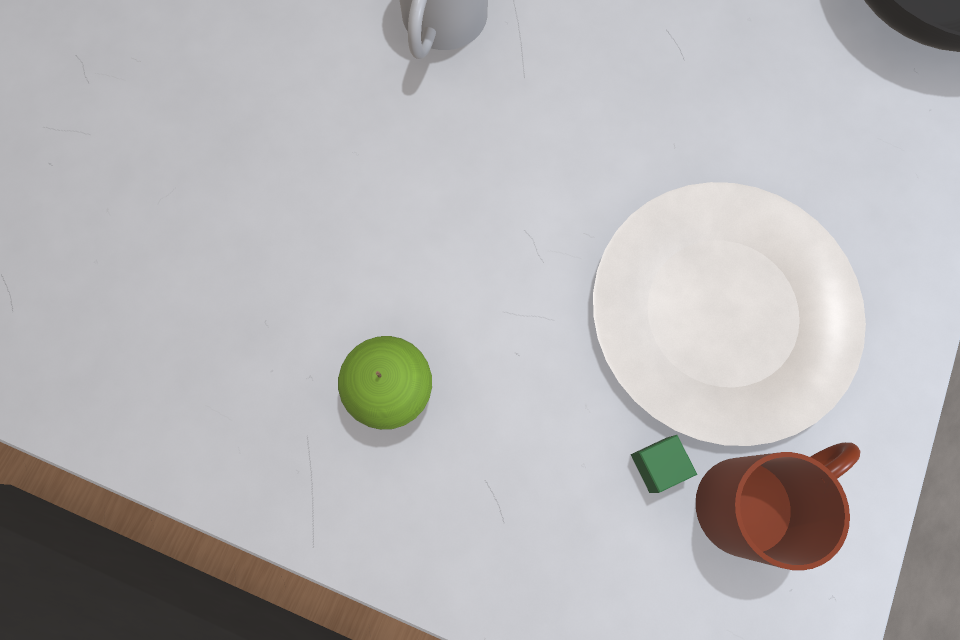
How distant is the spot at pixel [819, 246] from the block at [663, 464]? 8.2 inches
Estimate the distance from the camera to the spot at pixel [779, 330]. 20.4 inches
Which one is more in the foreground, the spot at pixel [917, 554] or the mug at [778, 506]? The mug at [778, 506]
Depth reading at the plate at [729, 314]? 20.5 inches
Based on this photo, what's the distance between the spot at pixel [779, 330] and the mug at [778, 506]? 5.0 inches
